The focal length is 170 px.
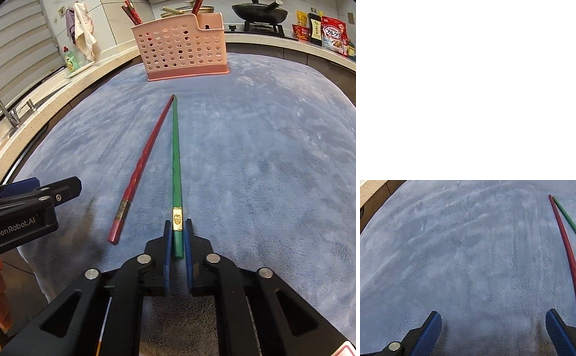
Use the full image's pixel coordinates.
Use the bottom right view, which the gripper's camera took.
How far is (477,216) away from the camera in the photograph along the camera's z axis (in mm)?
220

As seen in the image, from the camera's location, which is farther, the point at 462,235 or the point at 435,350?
the point at 462,235

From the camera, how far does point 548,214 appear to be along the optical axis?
20.4 centimetres

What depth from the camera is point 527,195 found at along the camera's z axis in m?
0.23

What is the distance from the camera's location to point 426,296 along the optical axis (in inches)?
6.49

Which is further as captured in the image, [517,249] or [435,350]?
[517,249]

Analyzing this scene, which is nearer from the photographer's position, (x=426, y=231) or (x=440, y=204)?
(x=426, y=231)

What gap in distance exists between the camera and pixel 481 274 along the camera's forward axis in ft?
0.55

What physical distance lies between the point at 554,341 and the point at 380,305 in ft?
0.57

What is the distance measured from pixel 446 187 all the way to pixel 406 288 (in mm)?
201

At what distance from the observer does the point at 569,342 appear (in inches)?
2.80

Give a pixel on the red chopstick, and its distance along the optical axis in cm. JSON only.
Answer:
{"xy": [568, 256], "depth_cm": 16.0}

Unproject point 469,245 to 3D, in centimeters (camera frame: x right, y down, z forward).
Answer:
(0.2, -2.6, 19.2)

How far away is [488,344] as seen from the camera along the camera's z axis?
0.428ft

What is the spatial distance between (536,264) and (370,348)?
0.20 m

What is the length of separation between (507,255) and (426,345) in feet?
0.41

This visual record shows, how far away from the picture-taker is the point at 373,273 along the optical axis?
0.640 ft

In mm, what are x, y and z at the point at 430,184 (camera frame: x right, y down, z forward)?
(-81, -167, 303)
